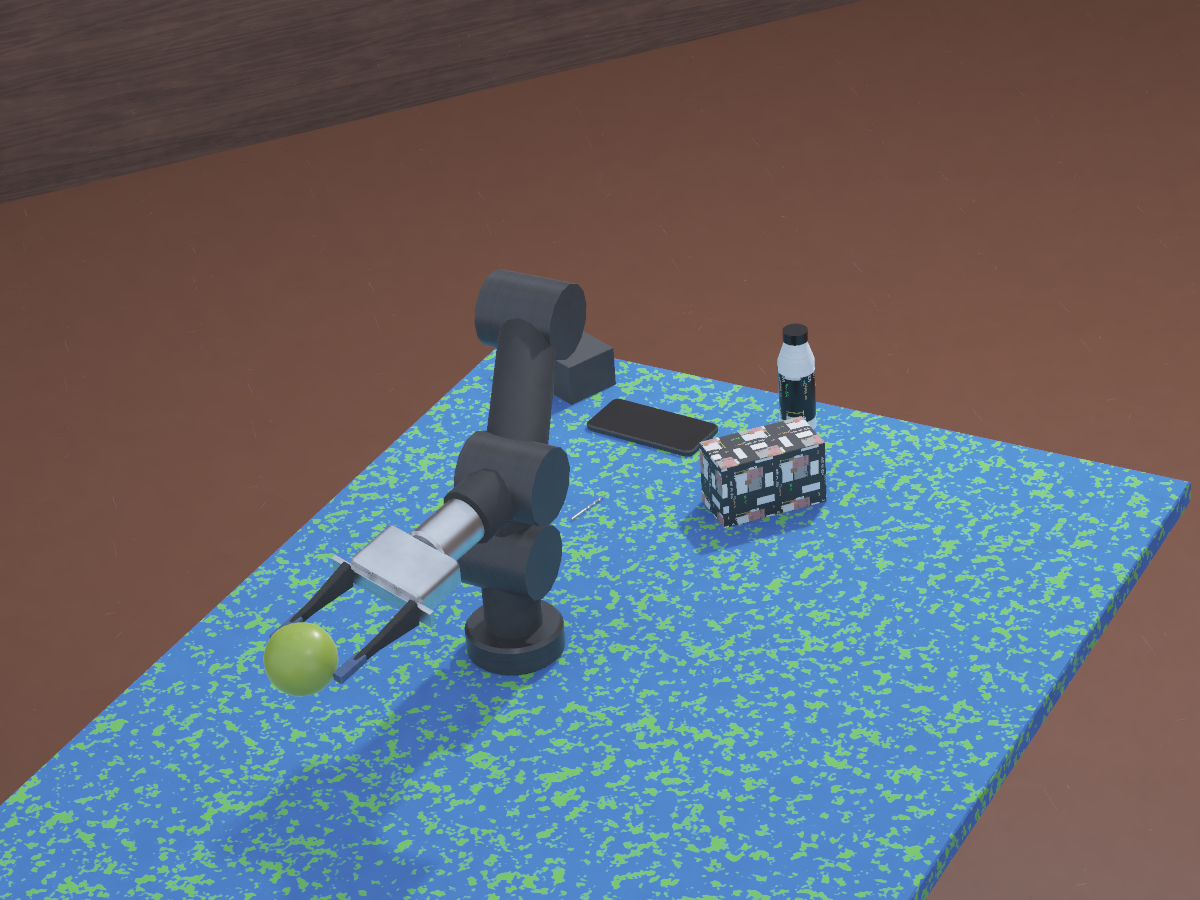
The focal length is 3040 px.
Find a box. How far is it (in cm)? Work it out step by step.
Pixel: (763, 471)
Edges: (702, 487), (824, 456)
Size in the image = √((824 - 702)² + (487 - 456)²) = 126 px
Physical size ≈ 14.3 cm
Depth = focal length × physical size / size in the image = 3040 × 14.3 / 126 = 345.0 cm
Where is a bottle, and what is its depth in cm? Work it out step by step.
Pixel: (796, 376)
Edges: (797, 324), (797, 416)
Size in the image = 416 - 324 = 92 px
Physical size ≈ 11.3 cm
Depth = focal length × physical size / size in the image = 3040 × 11.3 / 92 = 373.4 cm
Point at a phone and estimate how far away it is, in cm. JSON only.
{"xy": [652, 427], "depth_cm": 364.3}
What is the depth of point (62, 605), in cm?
460.7
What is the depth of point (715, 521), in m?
3.47
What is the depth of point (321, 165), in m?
5.85
